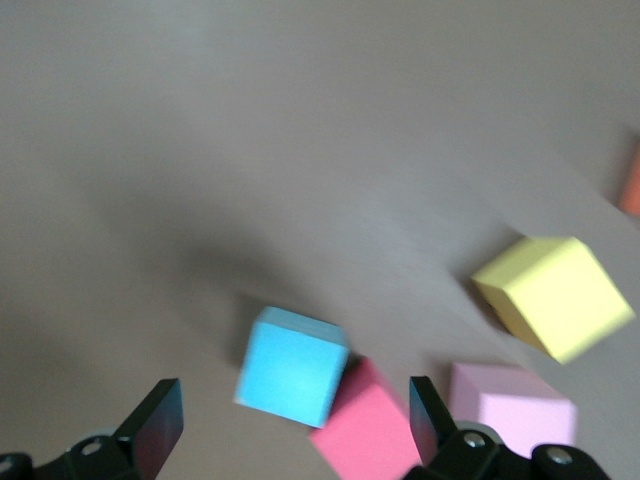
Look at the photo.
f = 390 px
finger-to-matte yellow foam cube gap = 18.7 cm.
fingertip-to-pink block at x=365, y=440 lateral offset = 4.1 cm right.
fingertip plane to the pink block at x=365, y=440 = 8.4 cm.
fingertip distance (the bright blue block at x=296, y=352) = 9.3 cm.
TCP vertical move in camera frame for the pink block at x=365, y=440 = Down.
